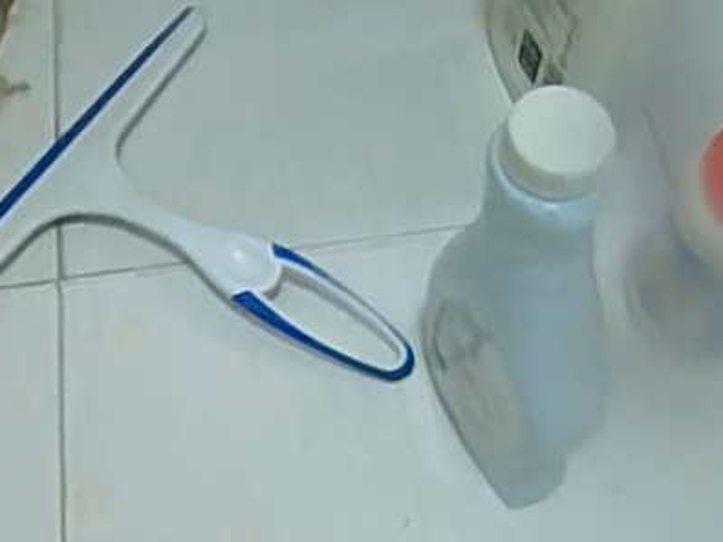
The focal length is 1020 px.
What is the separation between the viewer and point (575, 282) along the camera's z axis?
31.0 centimetres

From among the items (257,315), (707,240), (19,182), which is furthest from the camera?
(19,182)

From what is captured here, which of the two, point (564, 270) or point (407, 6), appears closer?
point (564, 270)

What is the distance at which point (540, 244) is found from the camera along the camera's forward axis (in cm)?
29.9

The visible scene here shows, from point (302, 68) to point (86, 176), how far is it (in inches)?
5.18

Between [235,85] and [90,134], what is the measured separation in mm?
81

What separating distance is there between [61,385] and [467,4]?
29.4 cm

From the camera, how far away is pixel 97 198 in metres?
0.49

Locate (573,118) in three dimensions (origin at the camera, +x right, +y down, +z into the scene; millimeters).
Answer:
(58, -42, 278)

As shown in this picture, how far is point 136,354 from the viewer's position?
18.54 inches

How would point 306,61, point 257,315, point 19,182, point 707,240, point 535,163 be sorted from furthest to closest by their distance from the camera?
1. point 306,61
2. point 19,182
3. point 257,315
4. point 707,240
5. point 535,163

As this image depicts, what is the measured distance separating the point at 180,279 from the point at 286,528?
0.13 meters

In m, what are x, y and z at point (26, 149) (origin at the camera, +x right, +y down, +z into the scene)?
(-0.168, -0.061, 0.519)

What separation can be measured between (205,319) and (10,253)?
0.10m

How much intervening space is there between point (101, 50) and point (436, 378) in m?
0.26

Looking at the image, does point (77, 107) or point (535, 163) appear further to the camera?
point (77, 107)

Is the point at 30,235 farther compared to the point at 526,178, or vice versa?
the point at 30,235

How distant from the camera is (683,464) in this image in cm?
43.9

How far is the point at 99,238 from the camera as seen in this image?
1.617 ft

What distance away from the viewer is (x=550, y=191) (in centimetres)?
27.8

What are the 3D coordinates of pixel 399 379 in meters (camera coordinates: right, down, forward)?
(0.017, 0.049, 0.458)

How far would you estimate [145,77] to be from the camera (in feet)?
1.77

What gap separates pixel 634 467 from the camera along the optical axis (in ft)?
1.43
